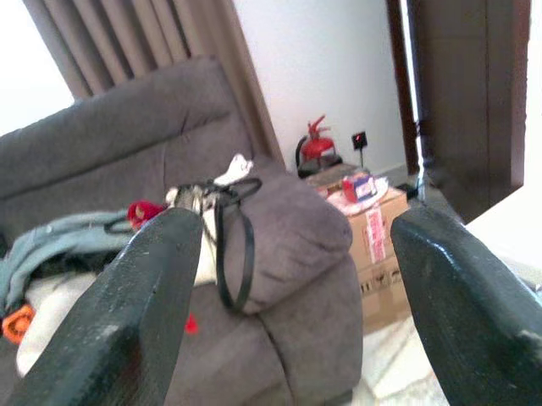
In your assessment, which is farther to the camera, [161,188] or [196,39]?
[196,39]

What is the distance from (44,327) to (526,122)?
3.939 feet

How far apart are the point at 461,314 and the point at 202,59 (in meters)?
1.181

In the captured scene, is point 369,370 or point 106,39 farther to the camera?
point 106,39

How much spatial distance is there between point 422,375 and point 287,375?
0.392m

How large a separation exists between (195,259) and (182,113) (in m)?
1.037

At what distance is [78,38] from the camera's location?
1.176m

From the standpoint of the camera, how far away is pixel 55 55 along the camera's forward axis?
1190 mm

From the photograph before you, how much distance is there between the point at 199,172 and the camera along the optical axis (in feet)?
3.442

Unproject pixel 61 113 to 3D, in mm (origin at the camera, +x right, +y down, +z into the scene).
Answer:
(-651, -273, 1055)

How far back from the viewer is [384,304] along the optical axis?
1.042 meters

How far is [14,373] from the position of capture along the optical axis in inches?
27.51

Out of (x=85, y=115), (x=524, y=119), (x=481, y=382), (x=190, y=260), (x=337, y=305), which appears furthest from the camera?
(x=85, y=115)

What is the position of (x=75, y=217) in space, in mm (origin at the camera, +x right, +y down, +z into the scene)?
(-509, 41, 886)

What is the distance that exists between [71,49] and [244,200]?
87.3 centimetres

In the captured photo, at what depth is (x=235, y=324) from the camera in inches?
27.85

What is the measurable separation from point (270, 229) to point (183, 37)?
3.109 feet

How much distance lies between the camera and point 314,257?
65.9 centimetres

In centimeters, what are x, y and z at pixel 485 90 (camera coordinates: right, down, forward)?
(62.3, -32.5, 99.3)

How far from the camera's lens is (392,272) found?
1.016 meters

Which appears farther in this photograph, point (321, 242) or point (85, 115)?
point (85, 115)

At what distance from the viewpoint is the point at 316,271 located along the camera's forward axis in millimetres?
673

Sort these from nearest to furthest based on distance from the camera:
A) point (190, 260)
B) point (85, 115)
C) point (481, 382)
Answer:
point (481, 382), point (190, 260), point (85, 115)
